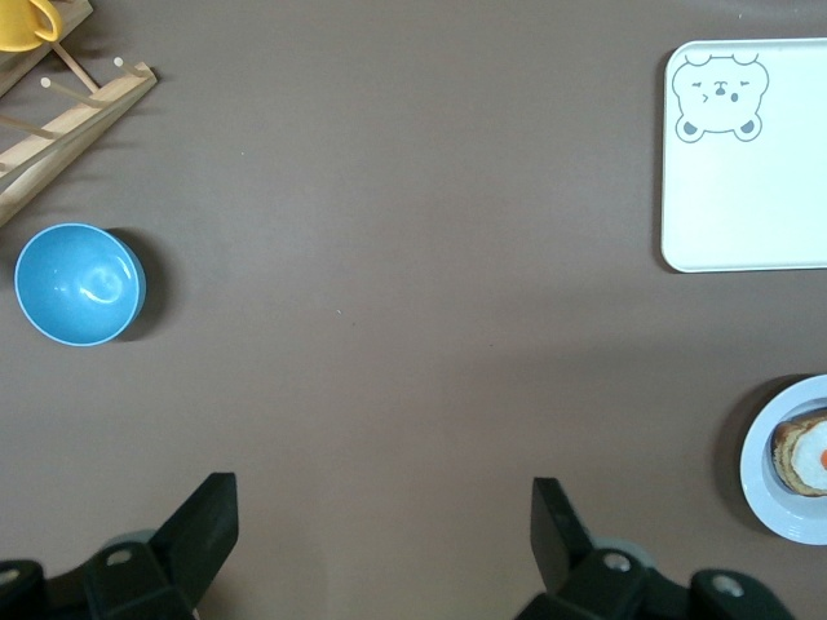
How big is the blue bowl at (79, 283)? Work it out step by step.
Real size ≈ 13.3 cm
Edges: (35, 327), (120, 242)
Size in pixels = √((120 − 35)² + (327 − 242)²) = 120 px
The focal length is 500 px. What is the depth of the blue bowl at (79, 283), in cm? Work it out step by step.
Depth = focal length × real size / size in pixels = 500 × 13.3 / 120 = 55.4 cm
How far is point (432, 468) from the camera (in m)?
0.634
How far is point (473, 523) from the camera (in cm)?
64.4
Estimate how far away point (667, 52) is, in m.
0.585
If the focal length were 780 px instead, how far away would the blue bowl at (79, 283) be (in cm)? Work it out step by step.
Depth = focal length × real size / size in pixels = 780 × 13.3 / 120 = 86.5 cm
